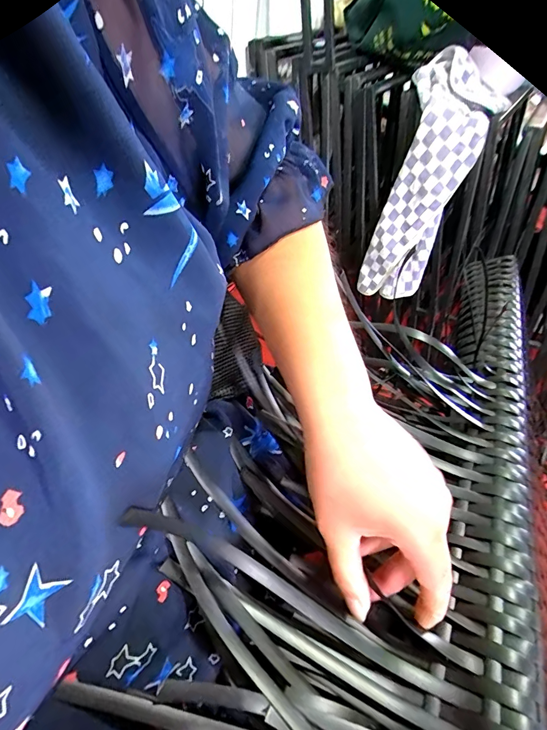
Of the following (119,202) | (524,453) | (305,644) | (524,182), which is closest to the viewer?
(119,202)

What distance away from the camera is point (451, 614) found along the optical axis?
245 mm

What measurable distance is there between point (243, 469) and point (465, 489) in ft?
0.579

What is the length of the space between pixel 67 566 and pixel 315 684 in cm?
18.5

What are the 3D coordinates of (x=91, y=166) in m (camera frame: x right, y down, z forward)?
(-0.073, -0.079, 0.150)

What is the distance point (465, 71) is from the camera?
738 mm

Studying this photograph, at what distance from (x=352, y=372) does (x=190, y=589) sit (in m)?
0.164

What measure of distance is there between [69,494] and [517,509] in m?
0.297

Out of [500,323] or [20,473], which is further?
[500,323]

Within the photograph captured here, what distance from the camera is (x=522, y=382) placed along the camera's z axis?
0.366 metres

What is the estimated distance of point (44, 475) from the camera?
0.137m

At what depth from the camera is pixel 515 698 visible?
20.8 cm

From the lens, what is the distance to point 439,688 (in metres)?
0.222

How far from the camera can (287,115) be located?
0.843 feet

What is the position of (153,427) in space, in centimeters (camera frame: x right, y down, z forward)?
(-5.4, 2.8, 17.0)

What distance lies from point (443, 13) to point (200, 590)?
1078 mm

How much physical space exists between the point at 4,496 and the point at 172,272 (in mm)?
110

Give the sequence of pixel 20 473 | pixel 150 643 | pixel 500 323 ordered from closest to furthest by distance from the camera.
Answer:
pixel 20 473, pixel 150 643, pixel 500 323

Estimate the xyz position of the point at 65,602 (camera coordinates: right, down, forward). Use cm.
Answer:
(-7.7, 8.8, 14.0)

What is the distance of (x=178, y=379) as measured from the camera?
0.605 feet

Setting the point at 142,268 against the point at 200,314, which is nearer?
the point at 142,268

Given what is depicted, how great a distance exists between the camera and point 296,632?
0.788 ft

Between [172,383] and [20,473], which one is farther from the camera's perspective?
[172,383]
